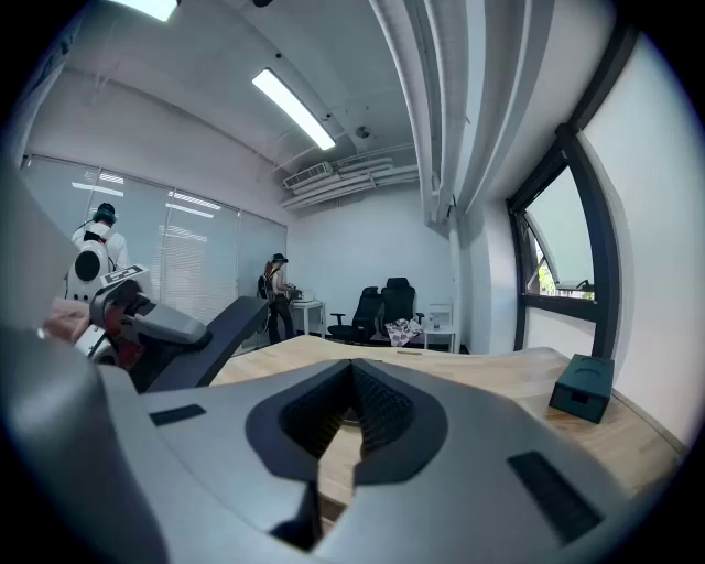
Seen from the camera, the surface at (327, 305) lies at a depth of 11 ft.
By my estimate, the surface at (346, 278) is 10 ft from the camera.
The distance between the camera and the surface at (390, 303) comes out to 8 ft.
The distance separating the surface at (263, 343) and the handset located at (210, 336) is roughly 10 ft.
In this image, the depth of the surface at (304, 137) is roughly 7 ft.
Measured from the camera, the surface at (410, 231) is 9 ft away.
The range from the camera to the surface at (466, 348) is 7 ft.
